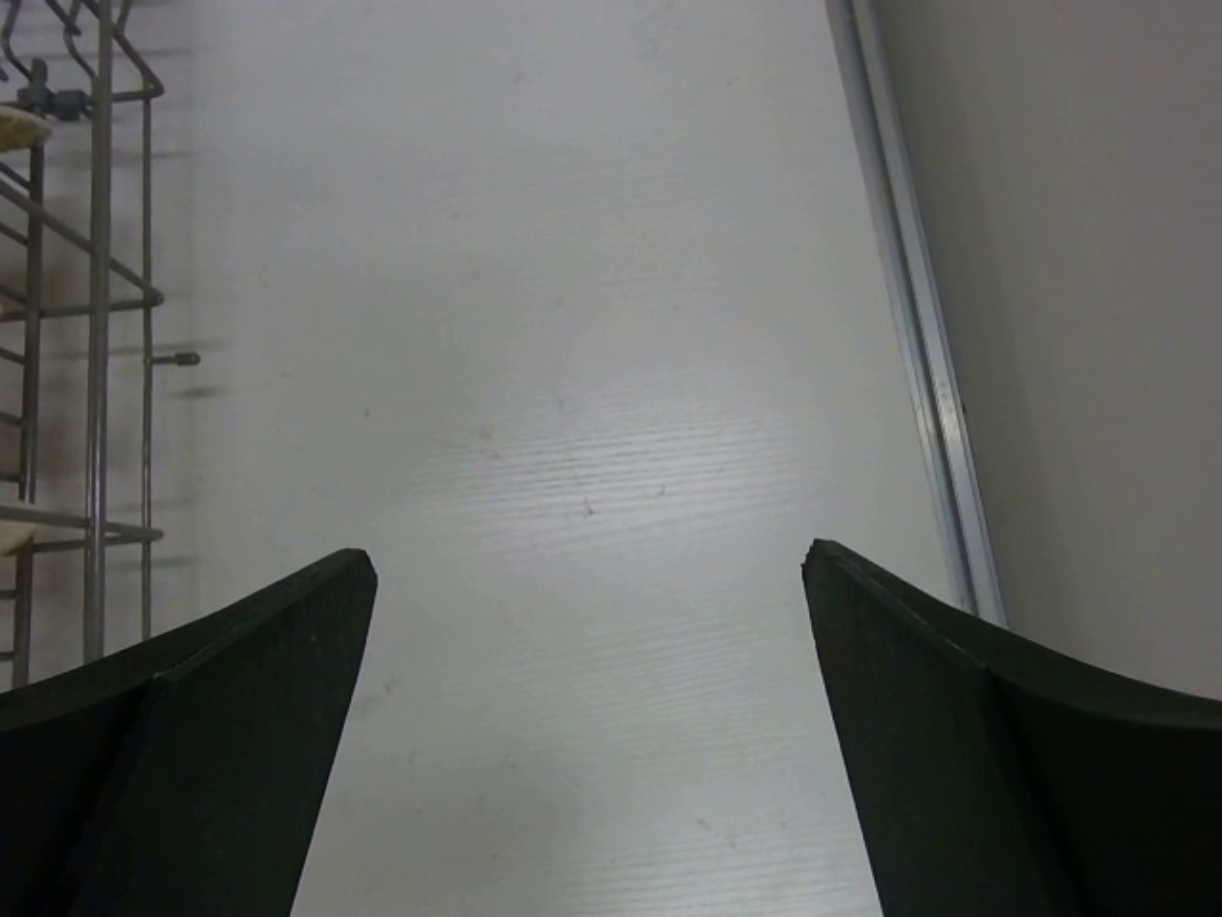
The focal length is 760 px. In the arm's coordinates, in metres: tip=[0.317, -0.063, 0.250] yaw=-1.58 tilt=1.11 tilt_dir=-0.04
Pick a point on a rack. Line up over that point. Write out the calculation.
Rack: pixel (69, 96)
Where the gripper would land: (584, 613)
Error right in the image ≈ -0.246 m
Error up in the image ≈ 0.244 m
Image right, in the arm's axes = (cos(yaw), sin(yaw)) = (cos(-1.58), sin(-1.58)) = (-0.009, -1.000)
Image up, in the arm's axes = (-sin(yaw), cos(yaw)) = (1.000, -0.009)
Move = error right * image right + error up * image up = -0.246 * (-0.009, -1.000) + 0.244 * (1.000, -0.009) = (0.246, 0.244) m
Target = tip + move = (0.317, -0.063) + (0.246, 0.244) = (0.563, 0.181) m
Length of the move = sqrt(0.246^2 + 0.244^2) = 0.346 m
Lined up to begin with (within 0.02 m)? 0.346 >= 0.02, so no
